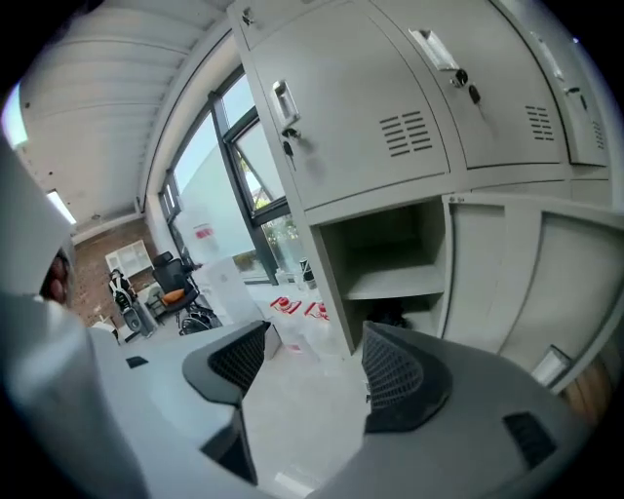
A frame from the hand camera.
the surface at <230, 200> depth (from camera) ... 136.0 centimeters.
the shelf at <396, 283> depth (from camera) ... 34.0 centimeters.
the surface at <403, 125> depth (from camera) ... 15.6 centimeters.
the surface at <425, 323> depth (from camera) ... 38.7 centimeters.
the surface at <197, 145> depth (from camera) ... 131.4 centimeters.
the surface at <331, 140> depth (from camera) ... 20.7 centimeters.
